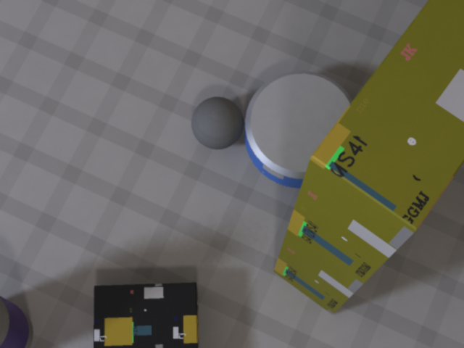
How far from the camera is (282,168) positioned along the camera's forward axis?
0.64m

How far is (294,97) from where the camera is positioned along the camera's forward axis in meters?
0.66

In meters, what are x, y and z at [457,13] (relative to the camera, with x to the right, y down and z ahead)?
(0.100, -0.071, 0.391)

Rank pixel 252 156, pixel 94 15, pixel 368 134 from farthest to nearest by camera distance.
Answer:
pixel 94 15 > pixel 252 156 > pixel 368 134

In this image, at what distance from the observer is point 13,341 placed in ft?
1.93

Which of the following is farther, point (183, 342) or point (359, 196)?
point (183, 342)

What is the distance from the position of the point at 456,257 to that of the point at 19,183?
335mm

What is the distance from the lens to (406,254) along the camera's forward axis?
0.66m

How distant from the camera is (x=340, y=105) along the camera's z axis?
25.77 inches

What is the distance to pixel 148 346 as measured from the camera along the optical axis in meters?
0.61

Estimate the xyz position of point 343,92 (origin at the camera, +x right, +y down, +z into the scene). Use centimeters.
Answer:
(8.3, -6.1, 65.8)

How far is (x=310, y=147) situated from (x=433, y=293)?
14.2 centimetres

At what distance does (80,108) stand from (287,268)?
211 millimetres

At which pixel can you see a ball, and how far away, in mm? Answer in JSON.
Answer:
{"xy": [217, 122], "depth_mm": 646}

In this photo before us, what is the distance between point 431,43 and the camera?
387mm

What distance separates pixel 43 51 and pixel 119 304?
8.63 inches

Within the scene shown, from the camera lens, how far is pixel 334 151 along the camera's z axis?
37.3 centimetres

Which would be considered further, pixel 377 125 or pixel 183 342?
pixel 183 342
